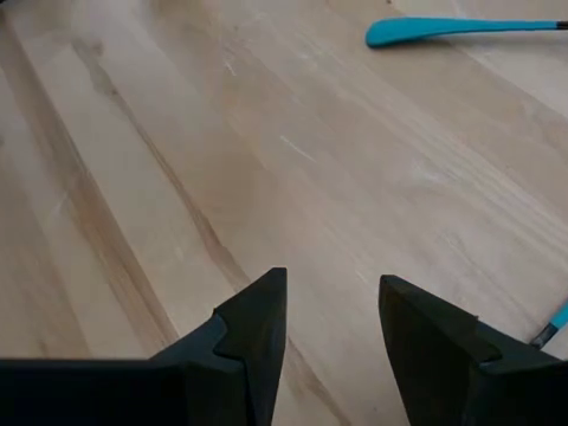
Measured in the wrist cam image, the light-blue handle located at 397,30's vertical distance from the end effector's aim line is 0.081 metres up.
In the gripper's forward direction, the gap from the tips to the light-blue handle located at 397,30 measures 0.176 metres.
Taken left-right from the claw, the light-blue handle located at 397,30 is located 0.051 metres right.
